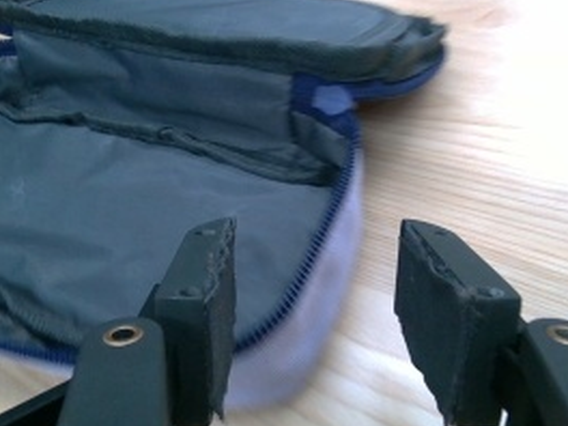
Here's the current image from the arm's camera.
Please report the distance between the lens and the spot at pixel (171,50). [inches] It's 6.8 inches away.
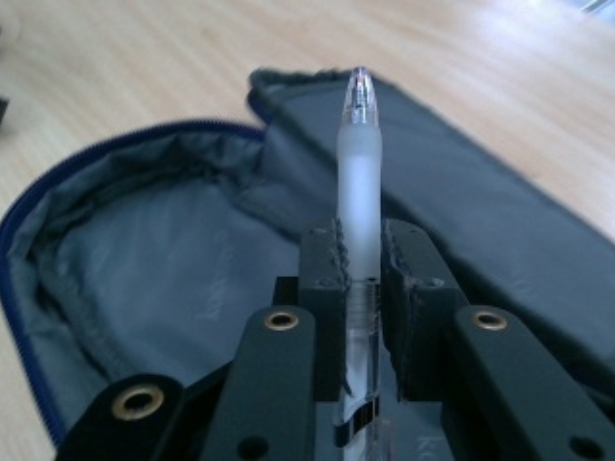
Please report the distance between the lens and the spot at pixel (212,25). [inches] It's 12.1 inches away.
